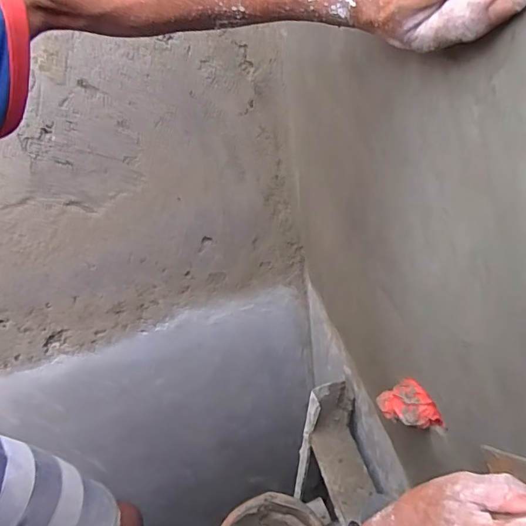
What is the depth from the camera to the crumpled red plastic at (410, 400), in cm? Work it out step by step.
Edges: (376, 403), (435, 403)
Physical span parallel to the image plane ≈ 6.5 cm
Span in pixels = 435 − 376 = 59 px
Focal length ≈ 440 px
Distance from the camera = focal length × physical span / span in pixels = 440 × 6.5 / 59 = 48.5 cm
